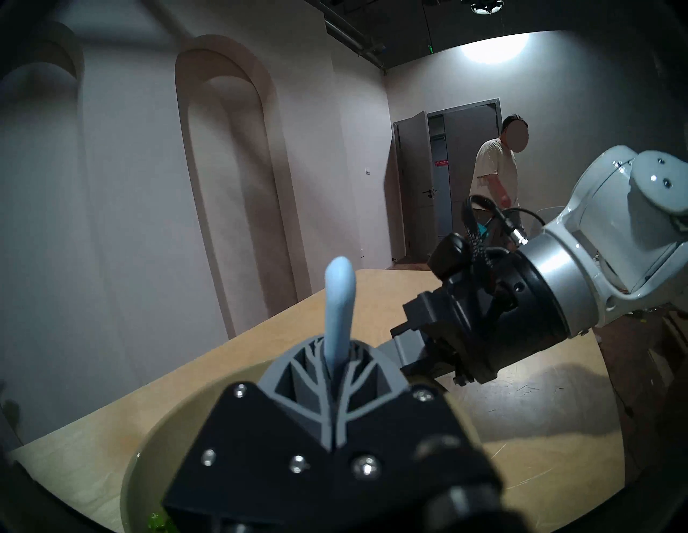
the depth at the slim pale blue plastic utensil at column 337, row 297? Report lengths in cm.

About 8.7 centimetres.

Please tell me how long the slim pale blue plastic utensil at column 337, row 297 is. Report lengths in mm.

That's around 46 millimetres.

